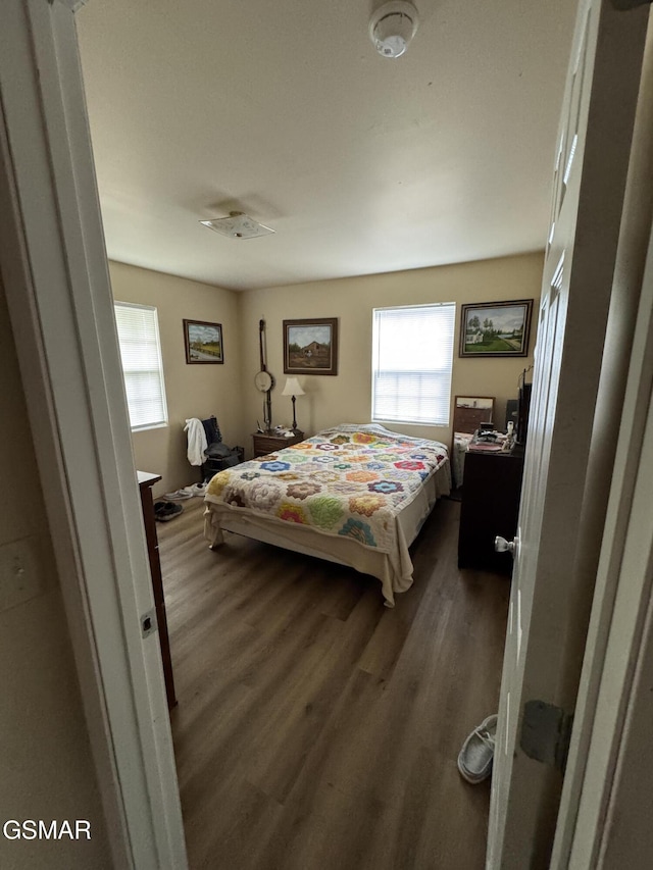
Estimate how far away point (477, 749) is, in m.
1.363
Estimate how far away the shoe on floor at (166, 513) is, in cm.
359.7
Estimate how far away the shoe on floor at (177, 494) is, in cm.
405.9
